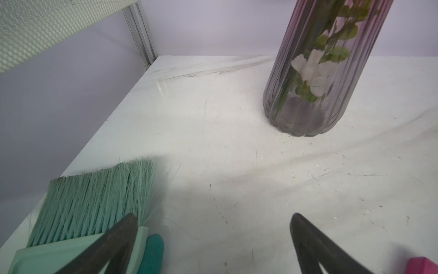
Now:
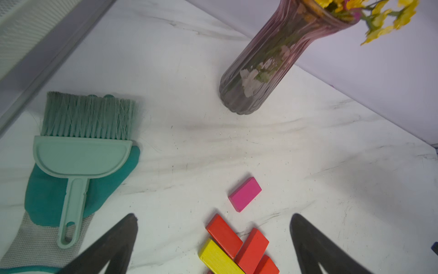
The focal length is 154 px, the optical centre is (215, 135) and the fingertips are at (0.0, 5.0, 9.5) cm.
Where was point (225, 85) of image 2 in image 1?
[273, 102]
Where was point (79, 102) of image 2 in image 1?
[80, 185]
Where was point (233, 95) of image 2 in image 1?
[291, 110]
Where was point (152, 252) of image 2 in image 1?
out of view
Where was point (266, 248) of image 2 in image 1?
out of view
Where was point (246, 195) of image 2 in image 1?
out of view
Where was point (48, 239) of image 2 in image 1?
out of view
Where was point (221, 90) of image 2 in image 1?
[268, 114]
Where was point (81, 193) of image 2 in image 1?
out of view
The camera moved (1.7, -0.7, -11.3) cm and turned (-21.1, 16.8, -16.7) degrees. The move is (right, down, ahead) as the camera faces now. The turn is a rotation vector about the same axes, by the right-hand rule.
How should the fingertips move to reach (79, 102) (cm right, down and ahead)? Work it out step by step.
In image 1: (80, 185)
Lens distortion: small
Corrected for the turn = (80, 185) rotated by (21.1, -16.8, 16.7) degrees = (-34, 70)
Parallax in x = -34 − 79 = -113 px
Pixels from centre = -34 − 215 = -249 px
Depth = (focal length × move right − pixels from centre × move ahead) ÷ parallax = (154 × 1.7 − (-249) × (-11.3)) ÷ (-113) = (261.8 − 2813.7) ÷ (-113) = -2551.9 ÷ (-113) = 22.6 cm
Right of the camera ≈ -20.0 cm
Down from the camera ≈ -4.4 cm
Offset = (right, down, depth) − fingertips = (-20.0, -4.4, 22.6) − (0.0, 5.0, 9.5) = (-20.0, -9.4, 13.1) cm
Would the fingertips close on that exact spot? no
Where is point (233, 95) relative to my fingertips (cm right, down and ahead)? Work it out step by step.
In image 1: (291, 110)
Lens distortion: small
Corrected for the turn = (291, 110) rotated by (21.1, -16.8, 16.7) degrees = (258, 70)
Parallax in x = 258 − 233 = 25 px
Pixels from centre = 258 − 215 = 43 px
Depth = (focal length × move right − pixels from centre × move ahead) ÷ parallax = (154 × 1.7 − 43 × (-11.3)) ÷ 25 = (261.8 − (-485.9)) ÷ 25 = 747.7 ÷ 25 = 29.9 cm
Right of the camera ≈ 3.6 cm
Down from the camera ≈ -7.1 cm
Offset = (right, down, depth) − fingertips = (3.6, -7.1, 29.9) − (0.0, 5.0, 9.5) = (3.6, -12.1, 20.4) cm
Would the fingertips close on that exact spot? no
